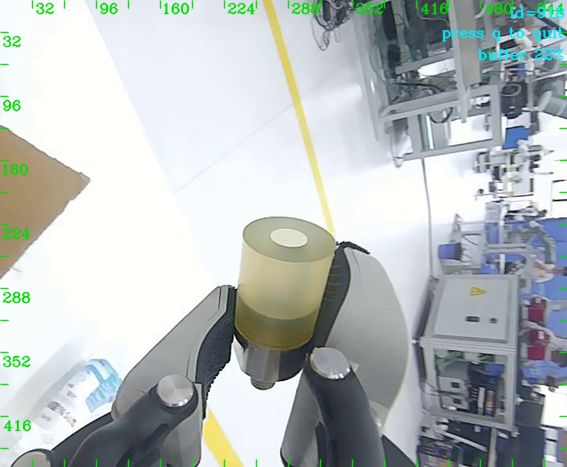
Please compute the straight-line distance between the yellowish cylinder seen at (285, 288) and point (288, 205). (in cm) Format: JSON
{"result_cm": 204.8}
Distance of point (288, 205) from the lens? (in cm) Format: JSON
{"result_cm": 214.5}
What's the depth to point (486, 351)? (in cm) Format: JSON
{"result_cm": 424.4}
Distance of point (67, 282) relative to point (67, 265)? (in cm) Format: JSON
{"result_cm": 1.8}
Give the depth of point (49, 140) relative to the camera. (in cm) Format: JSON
{"result_cm": 38.5}
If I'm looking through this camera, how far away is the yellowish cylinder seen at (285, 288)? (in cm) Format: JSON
{"result_cm": 10.1}
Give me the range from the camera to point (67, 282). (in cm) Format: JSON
{"result_cm": 39.4}
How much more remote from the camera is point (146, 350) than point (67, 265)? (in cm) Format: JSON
{"result_cm": 8.5}
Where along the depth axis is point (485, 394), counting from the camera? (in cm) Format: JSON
{"result_cm": 485.6}
